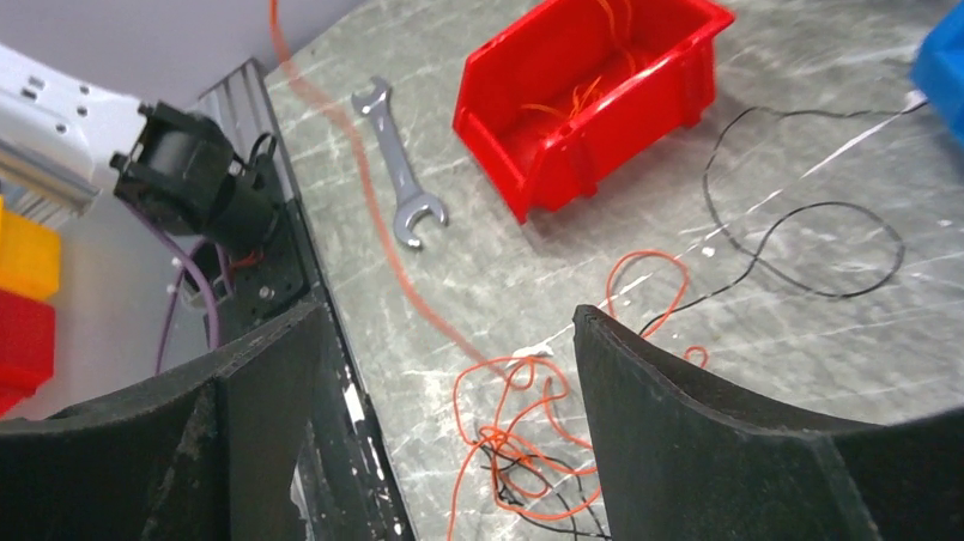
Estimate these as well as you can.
After turning this image 90 degrees to the right, is the smooth blue plastic bin seen at (937,73) in the bottom or top half?
Answer: bottom
Moving the smooth blue plastic bin seen at (937,73) away from the photo's centre by pushing: which side is the pusher on, right or left?
Answer: left
